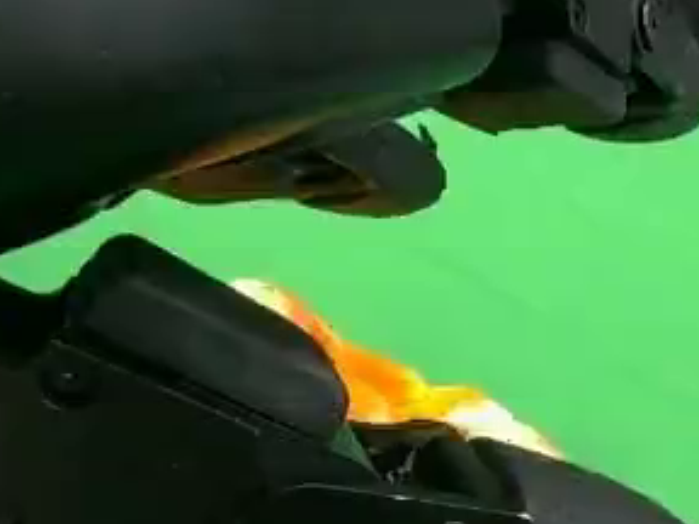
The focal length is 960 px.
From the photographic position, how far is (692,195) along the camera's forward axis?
0.42 m

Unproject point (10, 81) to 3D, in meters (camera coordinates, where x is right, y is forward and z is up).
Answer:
(-0.020, 0.062, 0.011)

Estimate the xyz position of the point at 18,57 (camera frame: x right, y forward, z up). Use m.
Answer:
(-0.019, 0.061, 0.012)

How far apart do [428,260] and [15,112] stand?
0.26 metres

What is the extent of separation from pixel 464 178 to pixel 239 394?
295mm

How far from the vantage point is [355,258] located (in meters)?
0.31

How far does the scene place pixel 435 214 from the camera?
34.9cm

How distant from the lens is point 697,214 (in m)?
0.41

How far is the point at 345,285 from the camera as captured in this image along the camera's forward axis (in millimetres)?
298

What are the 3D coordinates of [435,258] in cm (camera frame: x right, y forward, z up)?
(2.9, 32.3, 0.1)

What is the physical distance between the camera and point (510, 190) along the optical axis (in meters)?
0.38

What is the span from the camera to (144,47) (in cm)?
6.5

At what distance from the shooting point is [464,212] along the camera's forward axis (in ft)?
1.16

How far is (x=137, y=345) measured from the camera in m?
0.09
